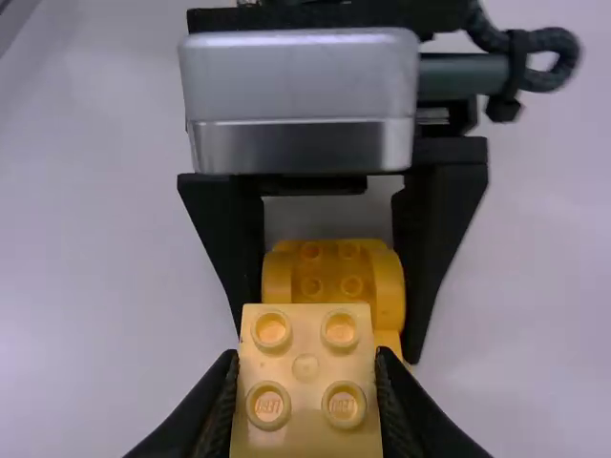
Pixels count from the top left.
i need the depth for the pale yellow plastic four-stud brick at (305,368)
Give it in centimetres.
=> Approximately 8.8cm.
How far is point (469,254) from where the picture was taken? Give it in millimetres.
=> Around 185mm.
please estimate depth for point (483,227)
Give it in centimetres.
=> About 19.2cm.
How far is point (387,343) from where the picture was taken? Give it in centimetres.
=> Roughly 13.8cm from the viewpoint.
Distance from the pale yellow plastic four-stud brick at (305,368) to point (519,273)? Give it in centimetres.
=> It's about 13.7cm.
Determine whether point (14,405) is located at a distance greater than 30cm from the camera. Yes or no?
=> no
